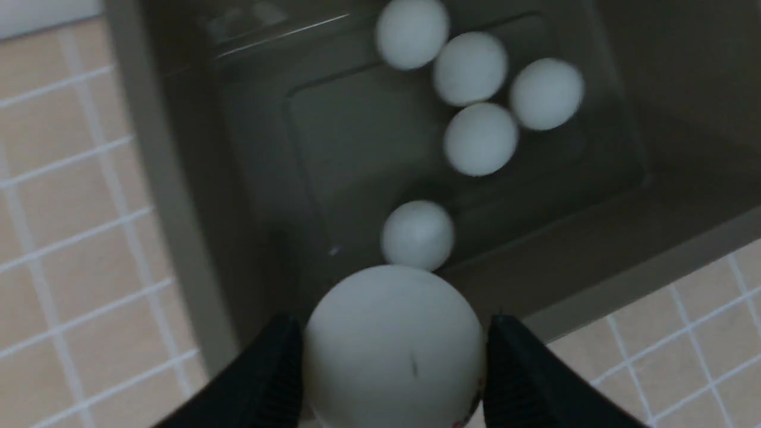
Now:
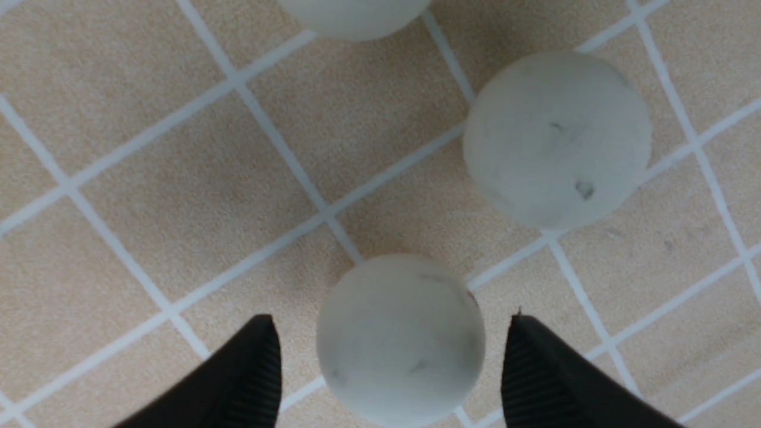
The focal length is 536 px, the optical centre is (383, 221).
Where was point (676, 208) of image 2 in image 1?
out of view
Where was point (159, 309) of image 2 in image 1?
out of view
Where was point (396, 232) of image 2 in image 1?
out of view
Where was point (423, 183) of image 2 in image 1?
out of view
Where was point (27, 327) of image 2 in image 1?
out of view
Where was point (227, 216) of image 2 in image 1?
out of view
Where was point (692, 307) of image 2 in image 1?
out of view
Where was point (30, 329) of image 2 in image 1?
out of view
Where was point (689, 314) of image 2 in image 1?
out of view
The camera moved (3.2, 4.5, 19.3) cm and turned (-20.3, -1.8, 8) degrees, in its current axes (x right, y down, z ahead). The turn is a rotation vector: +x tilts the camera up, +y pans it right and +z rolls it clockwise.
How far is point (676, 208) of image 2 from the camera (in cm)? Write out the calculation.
In image 1: out of view, so can't triangulate
Depth: about 15.3 cm
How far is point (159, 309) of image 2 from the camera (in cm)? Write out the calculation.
In image 1: out of view, so can't triangulate
Depth: about 13.8 cm
